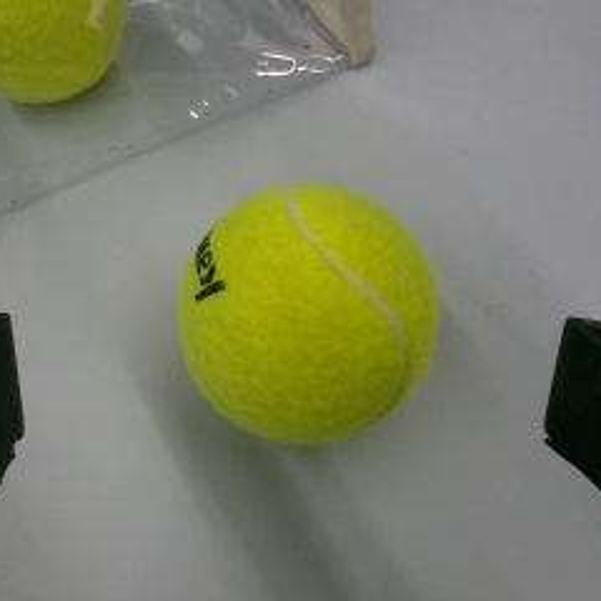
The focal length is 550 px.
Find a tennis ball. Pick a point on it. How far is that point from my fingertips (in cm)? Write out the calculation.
Where the fingertips would meet: at (280, 331), depth ≈ 11.2 cm
Tennis ball: at (309, 311), depth ≈ 11.2 cm
Forward = object depth − fingertip depth = 11.2 − 11.2 = 0.0 cm
Right of the fingertips ≈ 0.6 cm
Down from the fingertips ≈ -0.4 cm
Total distance = √(forward² + right² + down²) = √(0.0² + 0.6² + (-0.4)²) = 0.7 cm
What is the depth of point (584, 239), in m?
0.184
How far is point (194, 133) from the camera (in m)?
0.208
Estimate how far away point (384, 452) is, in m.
0.159
